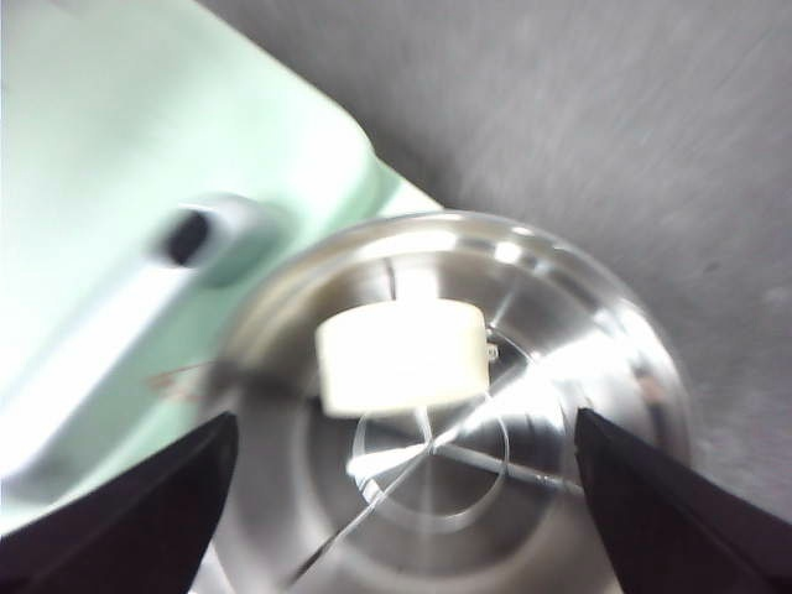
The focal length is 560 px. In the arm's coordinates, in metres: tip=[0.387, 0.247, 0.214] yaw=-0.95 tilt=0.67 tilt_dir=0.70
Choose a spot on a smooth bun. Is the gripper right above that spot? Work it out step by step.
Smooth bun: pixel (399, 354)
Spot straight below the gripper: (420, 446)
Gap right in the image ~ -0.006 m
Gap up in the image ~ 0.028 m
Image right, in the arm's axes = (cos(yaw), sin(yaw)) = (cos(-0.95), sin(-0.95)) = (0.582, -0.813)
Image up, in the arm's axes = (-sin(yaw), cos(yaw)) = (0.813, 0.582)
Move = gap right * image right + gap up * image up = -0.006 * (0.582, -0.813) + 0.028 * (0.813, 0.582) = (0.019, 0.021) m
New position = tip + move = (0.387, 0.247) + (0.019, 0.021) = (0.406, 0.268) m
Distance to move = sqrt(0.019**2 + 0.021**2) = 0.028 m
Lined up (within 0.02 m)? 0.028 >= 0.02, so no
